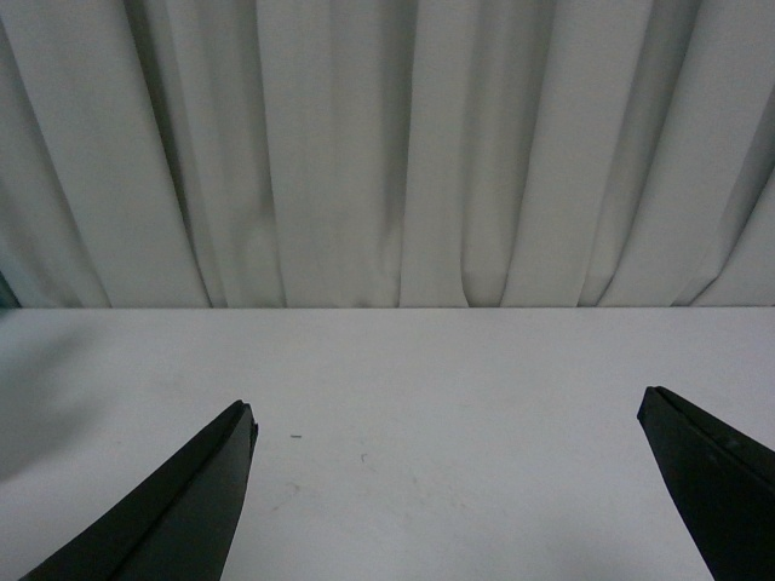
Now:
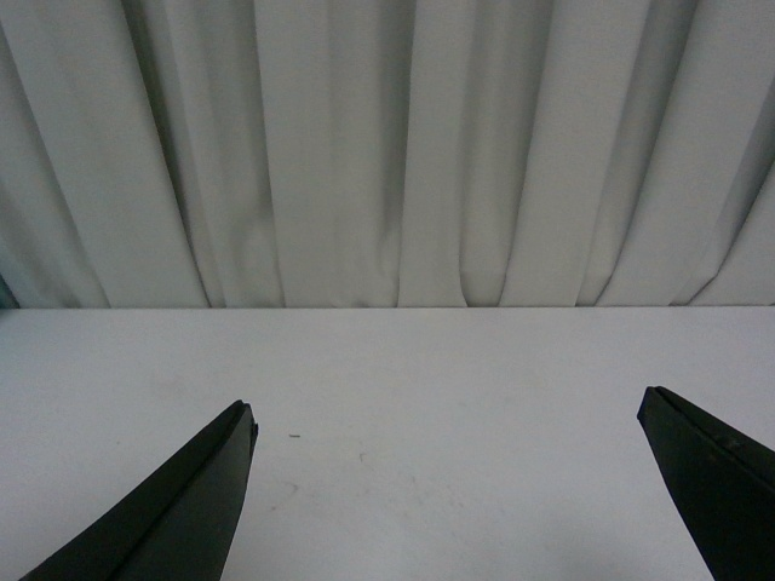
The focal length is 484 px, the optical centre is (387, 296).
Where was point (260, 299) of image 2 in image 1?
[261, 299]
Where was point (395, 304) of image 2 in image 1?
[396, 304]
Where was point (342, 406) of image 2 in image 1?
[343, 406]
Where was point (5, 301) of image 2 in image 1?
[6, 301]
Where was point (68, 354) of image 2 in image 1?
[68, 353]
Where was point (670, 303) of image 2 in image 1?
[671, 303]
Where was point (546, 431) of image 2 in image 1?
[548, 432]
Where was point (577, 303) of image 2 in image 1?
[578, 303]
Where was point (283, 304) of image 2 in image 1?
[285, 304]
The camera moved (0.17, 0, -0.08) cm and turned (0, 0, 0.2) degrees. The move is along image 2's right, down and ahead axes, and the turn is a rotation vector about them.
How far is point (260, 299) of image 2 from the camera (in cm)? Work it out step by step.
Same point in image 1: (261, 299)
Lens distortion: small
With the camera's turn undone = (261, 299) rotated by (0, 0, -0.2) degrees = (261, 299)
Disparity in x = 261 - 260 = 1 px, too small to triangulate
Estimated depth: about 62.3 cm
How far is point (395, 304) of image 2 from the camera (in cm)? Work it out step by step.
Same point in image 1: (396, 304)
Lens distortion: small
With the camera's turn undone = (396, 304) rotated by (0, 0, -0.2) degrees = (396, 304)
Disparity in x = 396 - 395 = 1 px, too small to triangulate
Estimated depth: about 61.1 cm
